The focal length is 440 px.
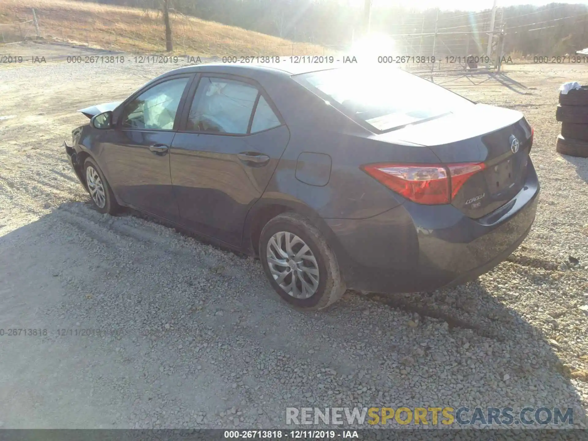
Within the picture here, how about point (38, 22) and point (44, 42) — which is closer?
point (44, 42)

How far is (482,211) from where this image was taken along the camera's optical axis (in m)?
2.72

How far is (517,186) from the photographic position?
3.03m

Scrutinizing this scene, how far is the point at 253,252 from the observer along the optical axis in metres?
3.55

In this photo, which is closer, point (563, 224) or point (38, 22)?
point (563, 224)

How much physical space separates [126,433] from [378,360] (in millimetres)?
1540

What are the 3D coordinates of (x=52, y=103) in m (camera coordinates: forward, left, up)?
(13.25, 7.32, 3.55)

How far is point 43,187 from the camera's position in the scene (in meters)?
6.17

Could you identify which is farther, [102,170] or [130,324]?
[102,170]

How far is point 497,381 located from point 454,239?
2.88 feet

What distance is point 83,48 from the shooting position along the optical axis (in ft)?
100

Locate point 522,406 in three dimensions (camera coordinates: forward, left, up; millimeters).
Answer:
(2414, -1260, -1030)

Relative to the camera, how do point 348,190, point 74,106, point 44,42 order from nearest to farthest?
point 348,190 < point 74,106 < point 44,42

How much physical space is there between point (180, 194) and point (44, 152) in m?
5.47

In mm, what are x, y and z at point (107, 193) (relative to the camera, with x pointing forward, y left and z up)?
(4992, 2126, 313)

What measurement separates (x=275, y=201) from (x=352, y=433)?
1547 mm

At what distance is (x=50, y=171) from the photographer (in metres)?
6.85

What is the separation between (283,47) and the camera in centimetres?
4028

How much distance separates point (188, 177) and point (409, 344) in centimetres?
223

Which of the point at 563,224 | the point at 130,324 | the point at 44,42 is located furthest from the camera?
the point at 44,42

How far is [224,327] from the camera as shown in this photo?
317 cm

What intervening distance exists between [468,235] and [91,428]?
2.42 meters

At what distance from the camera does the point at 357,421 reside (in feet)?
7.87
